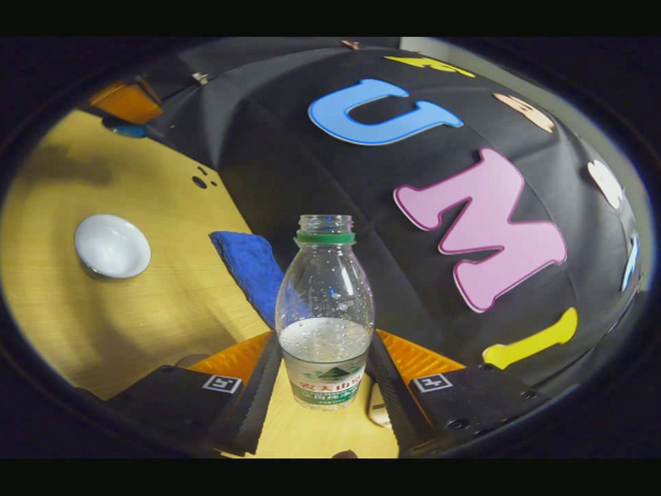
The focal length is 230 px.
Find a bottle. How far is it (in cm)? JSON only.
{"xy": [325, 312], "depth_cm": 11.5}
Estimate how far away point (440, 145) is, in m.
0.411
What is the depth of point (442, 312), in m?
0.439
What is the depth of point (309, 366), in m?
0.120
